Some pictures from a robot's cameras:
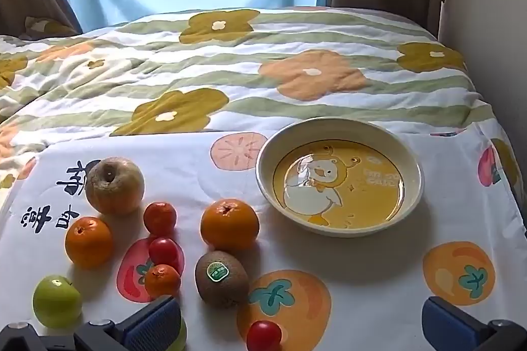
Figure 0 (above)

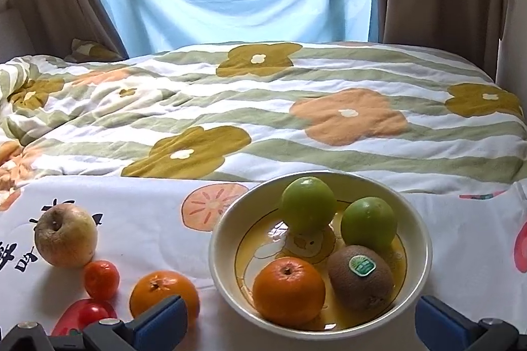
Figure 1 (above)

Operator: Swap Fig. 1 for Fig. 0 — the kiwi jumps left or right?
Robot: Left.
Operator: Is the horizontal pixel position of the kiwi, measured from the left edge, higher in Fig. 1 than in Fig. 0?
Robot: Yes.
